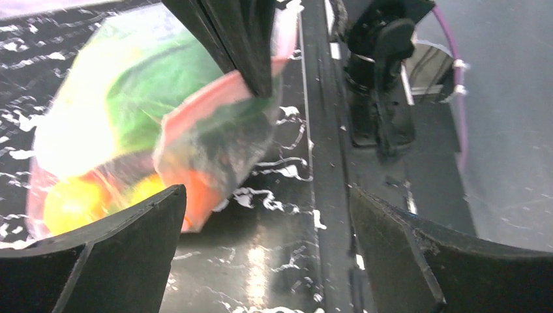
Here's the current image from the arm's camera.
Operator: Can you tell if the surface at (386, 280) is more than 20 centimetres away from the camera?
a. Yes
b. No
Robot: b
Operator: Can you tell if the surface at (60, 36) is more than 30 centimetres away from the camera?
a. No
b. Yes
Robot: b
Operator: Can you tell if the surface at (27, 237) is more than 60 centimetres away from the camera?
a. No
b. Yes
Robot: a
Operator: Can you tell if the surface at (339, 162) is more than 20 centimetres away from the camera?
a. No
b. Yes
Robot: b
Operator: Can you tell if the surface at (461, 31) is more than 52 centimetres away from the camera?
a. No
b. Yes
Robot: a
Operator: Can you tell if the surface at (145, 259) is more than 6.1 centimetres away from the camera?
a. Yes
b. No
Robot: a
